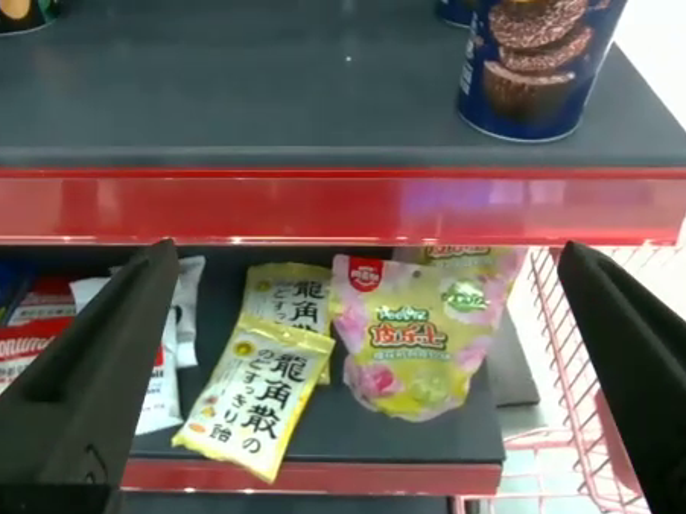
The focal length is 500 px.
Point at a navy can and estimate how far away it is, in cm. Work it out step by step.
Pixel: (536, 63)
Opposite edges: (468, 50), (596, 76)
Apparent size = sqrt((596 - 468)^2 + (76 - 50)^2) = 131 px
Real size ≈ 5.9 cm
Depth = focal length * real size / apparent size = 500 * 5.9 / 131 = 22.5 cm
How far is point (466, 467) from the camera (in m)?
0.567
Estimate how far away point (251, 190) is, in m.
0.243
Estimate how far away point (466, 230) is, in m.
0.253
